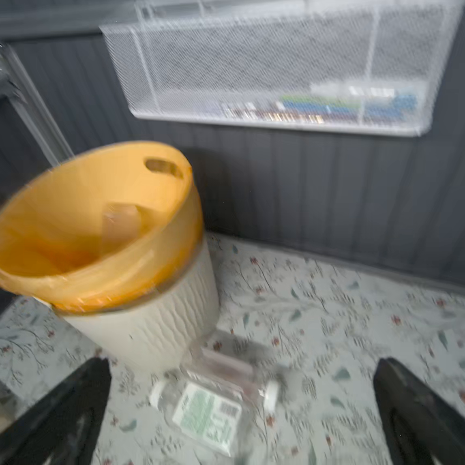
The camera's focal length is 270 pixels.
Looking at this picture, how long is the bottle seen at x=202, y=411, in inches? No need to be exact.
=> About 6 inches, I think.
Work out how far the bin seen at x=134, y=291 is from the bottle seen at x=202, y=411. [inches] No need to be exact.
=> About 8 inches apart.
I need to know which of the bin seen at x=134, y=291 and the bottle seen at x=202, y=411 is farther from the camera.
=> the bottle
